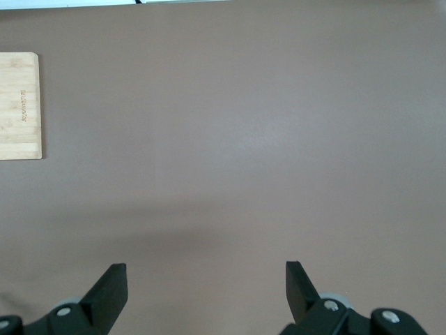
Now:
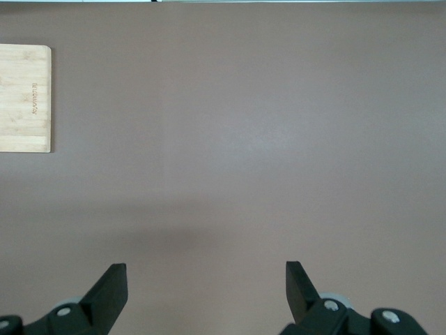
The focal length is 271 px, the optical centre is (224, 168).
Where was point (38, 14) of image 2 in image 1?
[24, 21]
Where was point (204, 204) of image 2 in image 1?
[197, 204]
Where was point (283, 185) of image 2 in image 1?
[275, 182]
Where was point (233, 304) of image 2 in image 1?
[231, 303]
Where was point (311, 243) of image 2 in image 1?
[306, 239]
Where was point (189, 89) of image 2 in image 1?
[177, 90]
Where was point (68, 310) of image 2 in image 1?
on the gripper
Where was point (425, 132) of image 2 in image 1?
[416, 122]
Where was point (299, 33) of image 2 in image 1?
[285, 28]
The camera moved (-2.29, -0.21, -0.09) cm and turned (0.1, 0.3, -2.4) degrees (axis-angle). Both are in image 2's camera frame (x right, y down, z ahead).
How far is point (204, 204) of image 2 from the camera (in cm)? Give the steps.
Match in image 1: (197, 204)
Lens distortion: small
With the camera's turn undone = (197, 204) rotated by (-0.1, -0.3, 2.4) degrees = (194, 203)
Disparity in x = 194 − 204 = -10 px
Pixels from centre = 194 − 224 = -30 px
Depth = (focal length × move right − pixels from centre × move ahead) / disparity = (271 × (-2.29) − (-30) × (-0.09)) / (-10) = (-620.59 − 2.7) / (-10) = -623.29 / (-10) = 62.3 cm
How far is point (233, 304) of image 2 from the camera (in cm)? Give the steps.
Match in image 1: (231, 303)
Lens distortion: small
With the camera's turn undone = (231, 303) rotated by (-0.1, -0.3, 2.4) degrees = (224, 304)
Disparity in x = 224 − 233 = -9 px, too small to triangulate
Depth by eye ≈ 63.6 cm
